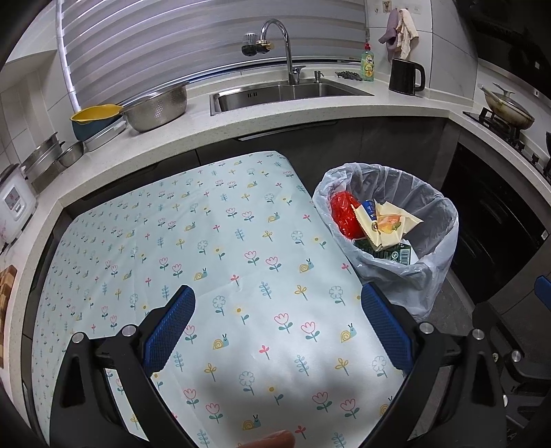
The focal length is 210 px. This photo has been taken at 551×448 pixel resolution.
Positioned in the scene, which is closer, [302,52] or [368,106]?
[368,106]

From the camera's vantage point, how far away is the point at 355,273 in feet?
0.79

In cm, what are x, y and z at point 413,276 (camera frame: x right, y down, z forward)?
(18.0, 7.0, 23.1)

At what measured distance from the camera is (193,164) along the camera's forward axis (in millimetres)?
520

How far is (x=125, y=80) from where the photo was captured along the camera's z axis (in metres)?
0.66

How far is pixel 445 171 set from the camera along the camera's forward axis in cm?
75.8

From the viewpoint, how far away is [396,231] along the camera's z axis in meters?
0.29

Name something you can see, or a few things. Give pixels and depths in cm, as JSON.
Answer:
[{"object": "red wrapper", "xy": [343, 215], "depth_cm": 32.5}, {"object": "tabletop", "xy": [220, 262], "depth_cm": 27.4}]

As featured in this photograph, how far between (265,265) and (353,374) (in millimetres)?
167

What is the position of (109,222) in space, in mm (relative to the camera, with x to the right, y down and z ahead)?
(-384, -4, 376)

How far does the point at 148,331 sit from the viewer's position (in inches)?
2.65

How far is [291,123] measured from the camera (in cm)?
50.8

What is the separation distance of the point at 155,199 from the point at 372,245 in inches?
16.46

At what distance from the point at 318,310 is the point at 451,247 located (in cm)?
22.3

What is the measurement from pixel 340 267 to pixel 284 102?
1.692ft

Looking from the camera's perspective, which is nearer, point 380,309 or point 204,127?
point 380,309

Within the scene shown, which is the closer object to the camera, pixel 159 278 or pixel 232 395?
pixel 232 395

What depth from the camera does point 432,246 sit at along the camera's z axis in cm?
33.0
